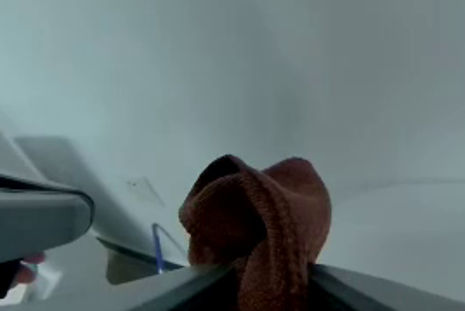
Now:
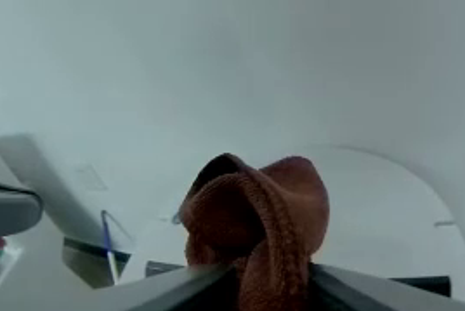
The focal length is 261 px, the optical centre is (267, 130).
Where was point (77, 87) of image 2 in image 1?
[134, 87]
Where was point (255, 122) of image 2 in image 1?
[399, 149]
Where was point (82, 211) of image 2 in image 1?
[131, 221]
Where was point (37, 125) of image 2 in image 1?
[75, 129]
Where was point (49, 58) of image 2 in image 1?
[94, 46]
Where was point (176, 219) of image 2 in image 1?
hidden
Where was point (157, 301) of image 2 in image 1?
on the gripper
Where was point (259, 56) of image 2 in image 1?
[434, 65]
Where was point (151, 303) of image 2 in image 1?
on the gripper
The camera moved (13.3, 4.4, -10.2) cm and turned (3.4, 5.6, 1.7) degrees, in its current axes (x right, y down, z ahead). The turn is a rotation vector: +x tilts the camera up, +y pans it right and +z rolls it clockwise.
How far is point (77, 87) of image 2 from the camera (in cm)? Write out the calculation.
In image 1: (134, 87)
Lens distortion: too large to triangulate
Estimated depth ≈ 40.4 cm
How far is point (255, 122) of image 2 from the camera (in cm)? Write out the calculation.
In image 1: (399, 149)
Lens distortion: too large to triangulate
Estimated depth ≈ 37.6 cm
